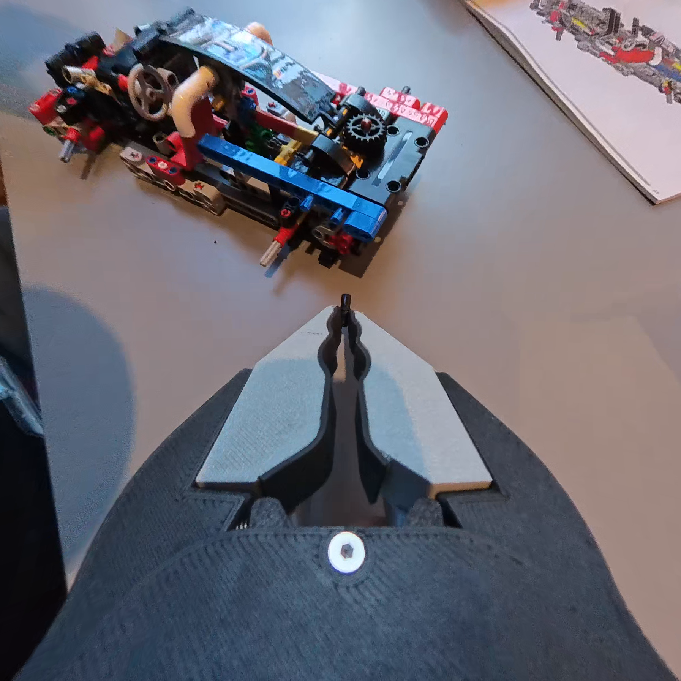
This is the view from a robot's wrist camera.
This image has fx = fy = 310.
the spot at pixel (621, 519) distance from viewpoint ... 136mm
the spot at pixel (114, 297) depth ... 179mm
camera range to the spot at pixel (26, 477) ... 156mm
